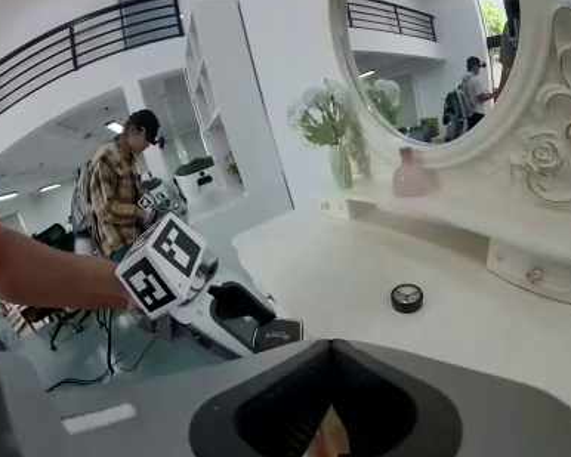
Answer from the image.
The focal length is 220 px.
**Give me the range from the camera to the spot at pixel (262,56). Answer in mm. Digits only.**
967

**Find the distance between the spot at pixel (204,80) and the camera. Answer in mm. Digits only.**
1200

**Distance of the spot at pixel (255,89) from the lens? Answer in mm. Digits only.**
1159

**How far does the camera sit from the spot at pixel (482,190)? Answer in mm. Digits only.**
325

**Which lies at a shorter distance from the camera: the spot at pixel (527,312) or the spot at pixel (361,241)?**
spot at pixel (527,312)

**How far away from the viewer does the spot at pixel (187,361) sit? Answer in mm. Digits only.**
1401

